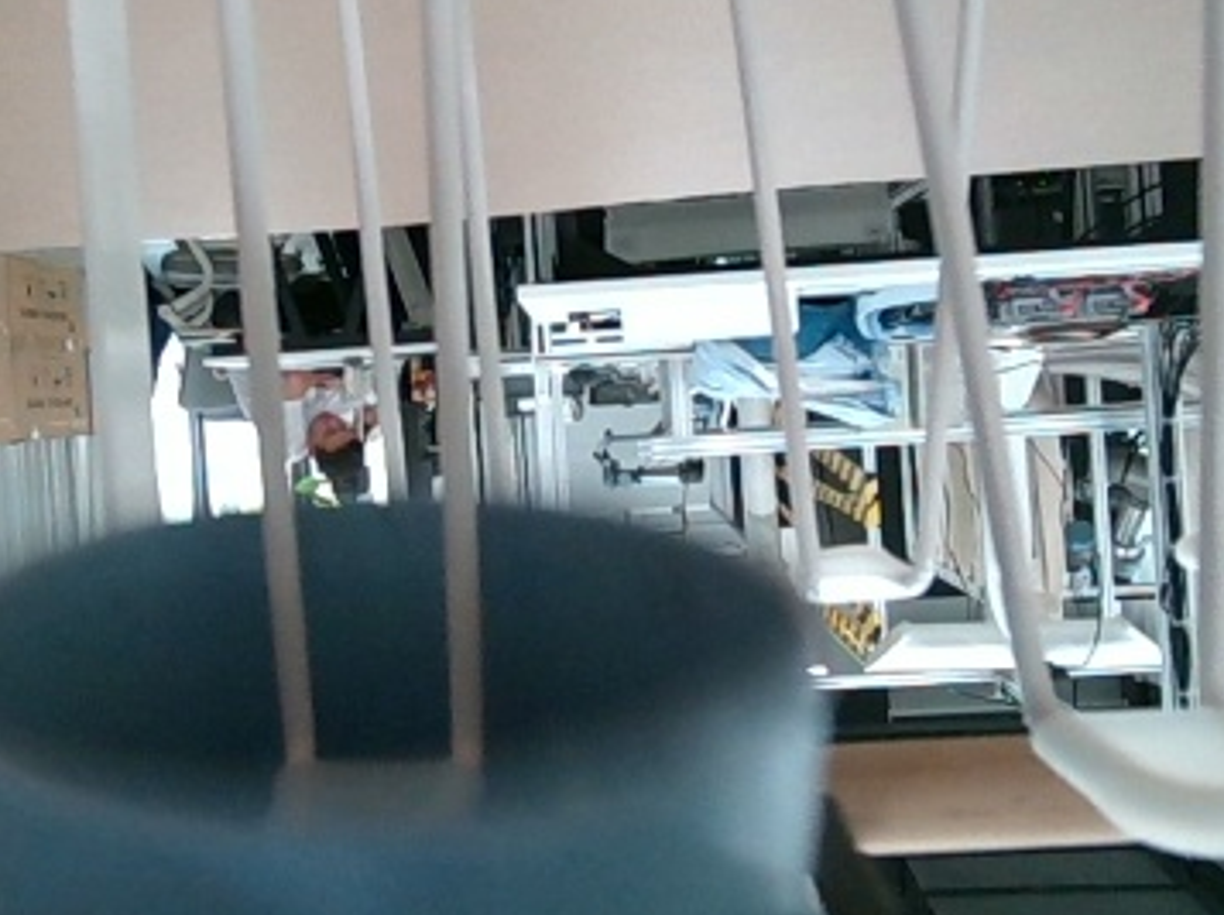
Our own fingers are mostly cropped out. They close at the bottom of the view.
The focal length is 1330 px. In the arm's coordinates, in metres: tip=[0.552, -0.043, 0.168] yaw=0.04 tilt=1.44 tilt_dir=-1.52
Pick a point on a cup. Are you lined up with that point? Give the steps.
Cup: at (368, 913)
Spot straight below the gripper: above the picture
Gap right in the picture ≈ 0.004 m
Gap up in the picture ≈ 0.082 m (as if seen from straight overhead; perspective puts the point's pixel below the landing spot)
Picture right, in the arm's axes = (cos(yaw), sin(yaw)) = (cos(0.04), sin(0.04)) = (0.999, 0.040)
Picture up, in the arm's axes = (-sin(yaw), cos(yaw)) = (-0.040, 0.999)
Move = gap right · picture right + gap up · picture up = 0.004 · (0.999, 0.040) + 0.082 · (-0.040, 0.999) = (0.001, 0.082) m
New position = tip + move = (0.552, -0.043) + (0.001, 0.082) = (0.553, 0.039) m
Distance to move = √(0.001² + 0.082²) = 0.082 m
Lined up (within 0.02 m)? 0.082 ≥ 0.02, so no
